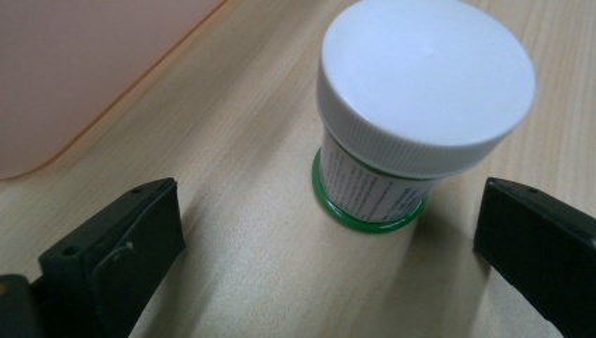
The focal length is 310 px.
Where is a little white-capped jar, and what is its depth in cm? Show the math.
Position in the image: (413, 106)
Endpoints: (319, 111), (519, 122)
Apparent size = √((519 - 319)² + (122 - 111)²) = 200 px
Real size ≈ 3.5 cm
Distance from the camera = focal length · real size / apparent size = 310 · 3.5 / 200 = 5.4 cm
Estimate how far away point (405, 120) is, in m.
0.05
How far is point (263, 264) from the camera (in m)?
0.10
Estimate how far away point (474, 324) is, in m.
0.09
